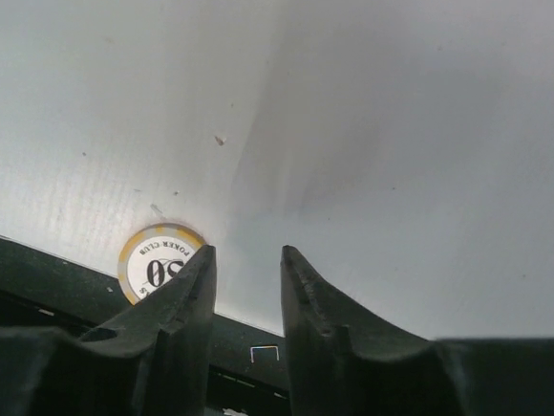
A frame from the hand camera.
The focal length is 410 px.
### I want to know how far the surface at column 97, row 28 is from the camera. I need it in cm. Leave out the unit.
14.9

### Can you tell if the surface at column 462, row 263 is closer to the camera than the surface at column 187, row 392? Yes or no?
no

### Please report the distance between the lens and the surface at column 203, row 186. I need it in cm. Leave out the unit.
16.3

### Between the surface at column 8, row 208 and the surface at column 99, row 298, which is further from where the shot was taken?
surface at column 99, row 298

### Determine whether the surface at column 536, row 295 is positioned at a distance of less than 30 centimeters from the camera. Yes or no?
yes

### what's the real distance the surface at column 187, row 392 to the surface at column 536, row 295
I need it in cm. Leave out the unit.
15.8

